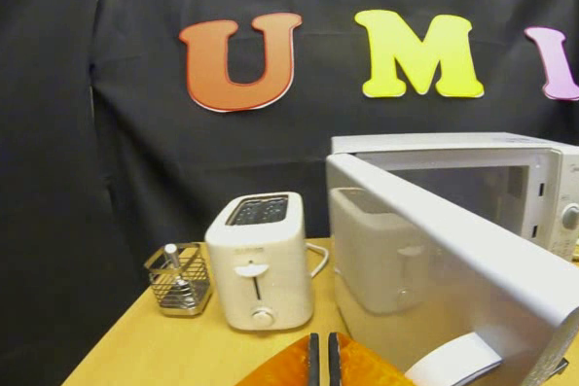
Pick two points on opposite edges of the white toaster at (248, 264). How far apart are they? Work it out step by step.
Real span ~ 11.7 cm
Opposite edges: (209, 269), (306, 258)
Span in pixels = sqrt((306 - 209)**2 + (269 - 258)**2) = 98 px
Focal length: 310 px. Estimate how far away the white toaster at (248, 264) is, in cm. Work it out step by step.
Depth = focal length * real span / span in pixels = 310 * 11.7 / 98 = 37.0 cm
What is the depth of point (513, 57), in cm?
71.2
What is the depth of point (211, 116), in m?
0.68
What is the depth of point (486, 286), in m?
0.11
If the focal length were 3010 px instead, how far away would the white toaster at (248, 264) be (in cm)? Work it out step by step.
Depth = focal length * real span / span in pixels = 3010 * 11.7 / 98 = 359.4 cm
